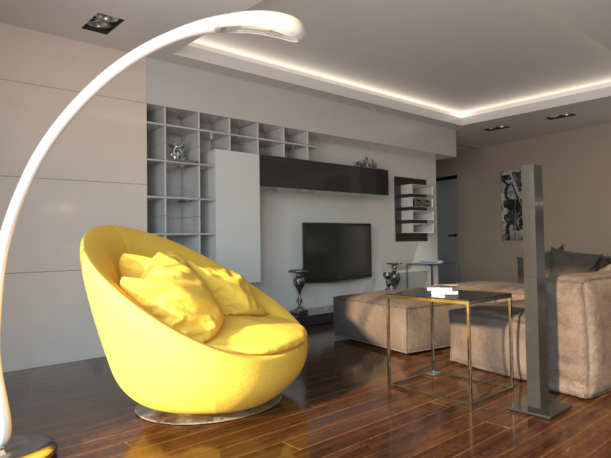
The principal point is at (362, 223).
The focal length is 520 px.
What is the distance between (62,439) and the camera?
241cm

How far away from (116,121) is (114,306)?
256cm

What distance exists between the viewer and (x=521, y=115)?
689cm

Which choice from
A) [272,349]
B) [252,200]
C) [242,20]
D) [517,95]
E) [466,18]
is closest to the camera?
[242,20]

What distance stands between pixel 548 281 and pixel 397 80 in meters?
3.54

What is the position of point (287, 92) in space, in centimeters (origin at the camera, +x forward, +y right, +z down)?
(557, -80, -140)

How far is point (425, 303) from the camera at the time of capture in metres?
4.14

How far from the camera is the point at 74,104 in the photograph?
6.98 ft

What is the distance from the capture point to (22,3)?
349cm

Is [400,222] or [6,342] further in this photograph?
[400,222]

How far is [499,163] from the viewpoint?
897 cm

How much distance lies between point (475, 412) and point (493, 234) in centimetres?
666

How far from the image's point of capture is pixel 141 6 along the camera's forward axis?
140 inches

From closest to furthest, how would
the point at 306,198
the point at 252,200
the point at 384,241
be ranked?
the point at 252,200, the point at 306,198, the point at 384,241

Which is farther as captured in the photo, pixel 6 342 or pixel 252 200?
pixel 252 200

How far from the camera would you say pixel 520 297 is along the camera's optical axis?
487 centimetres

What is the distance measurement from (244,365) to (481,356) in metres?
1.73

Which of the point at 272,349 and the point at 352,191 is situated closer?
the point at 272,349

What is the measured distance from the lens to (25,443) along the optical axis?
7.18ft

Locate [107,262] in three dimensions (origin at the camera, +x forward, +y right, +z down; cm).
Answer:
(265, -129, 19)

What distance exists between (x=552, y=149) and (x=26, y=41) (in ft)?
22.6

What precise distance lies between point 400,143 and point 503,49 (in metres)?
2.10

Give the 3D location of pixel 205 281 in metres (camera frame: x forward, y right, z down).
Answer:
(3.19, -0.96, 0.35)
